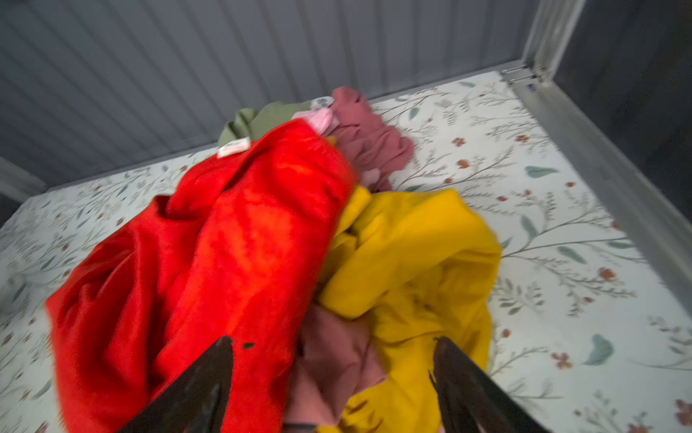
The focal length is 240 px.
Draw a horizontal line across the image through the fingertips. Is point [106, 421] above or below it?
below
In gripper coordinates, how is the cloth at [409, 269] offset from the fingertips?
right 62 millimeters / down 37 millimeters / forward 90 millimeters
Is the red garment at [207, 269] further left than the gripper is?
yes
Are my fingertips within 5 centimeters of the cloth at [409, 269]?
no
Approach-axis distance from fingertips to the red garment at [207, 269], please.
~83 millimeters
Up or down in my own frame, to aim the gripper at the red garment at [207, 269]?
down
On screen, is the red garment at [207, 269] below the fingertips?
no
